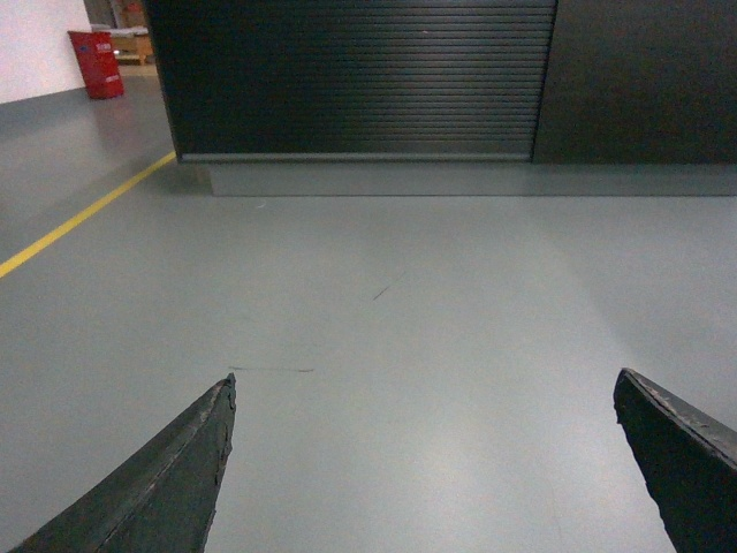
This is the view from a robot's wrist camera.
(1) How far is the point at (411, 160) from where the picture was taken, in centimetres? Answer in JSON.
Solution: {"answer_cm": 175.9}
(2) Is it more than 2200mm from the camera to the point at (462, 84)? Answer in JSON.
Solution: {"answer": false}
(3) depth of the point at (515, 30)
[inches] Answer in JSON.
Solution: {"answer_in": 59.9}
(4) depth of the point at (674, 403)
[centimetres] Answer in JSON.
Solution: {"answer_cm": 8.4}
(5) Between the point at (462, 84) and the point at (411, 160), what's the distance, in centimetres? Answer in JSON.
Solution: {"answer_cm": 31.8}
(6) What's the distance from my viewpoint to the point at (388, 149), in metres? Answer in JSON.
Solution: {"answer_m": 1.731}
